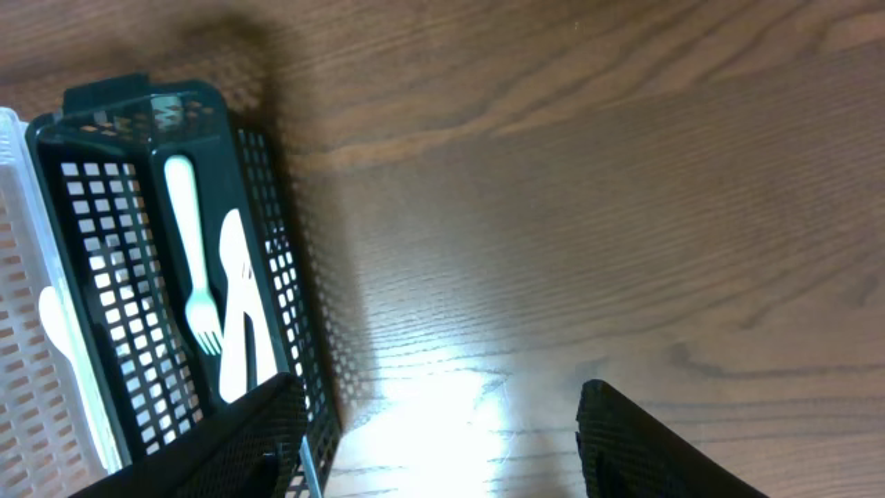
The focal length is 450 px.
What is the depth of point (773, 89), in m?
0.301
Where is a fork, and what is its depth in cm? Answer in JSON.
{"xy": [201, 310], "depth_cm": 34.6}
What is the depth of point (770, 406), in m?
0.334
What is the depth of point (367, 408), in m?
0.365
